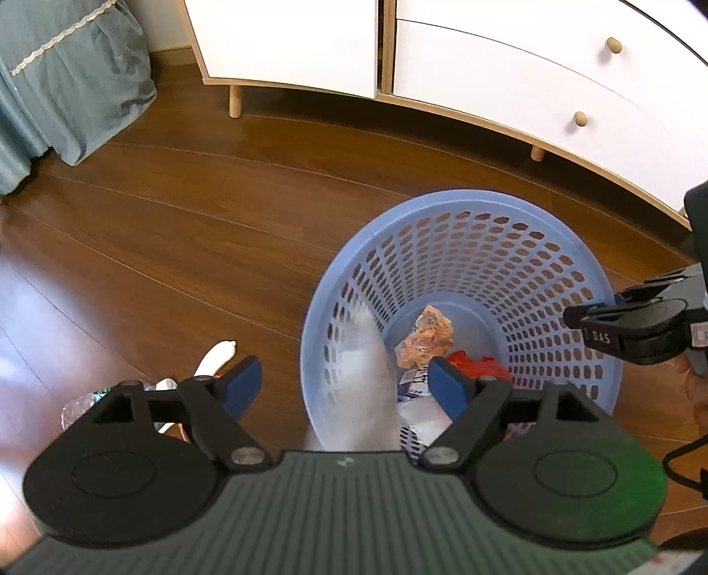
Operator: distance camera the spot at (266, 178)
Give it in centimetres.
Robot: It's about 56.1 cm away.
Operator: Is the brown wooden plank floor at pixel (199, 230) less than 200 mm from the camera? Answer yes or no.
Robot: no
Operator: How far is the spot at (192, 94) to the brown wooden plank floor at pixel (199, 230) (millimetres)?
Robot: Best guess: 528 mm.
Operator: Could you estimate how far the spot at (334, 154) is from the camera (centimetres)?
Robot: It's 58.2 cm away.
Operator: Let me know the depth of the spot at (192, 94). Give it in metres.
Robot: It's about 0.733 m away.
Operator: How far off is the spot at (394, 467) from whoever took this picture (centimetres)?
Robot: Somewhere near 5.9 cm.
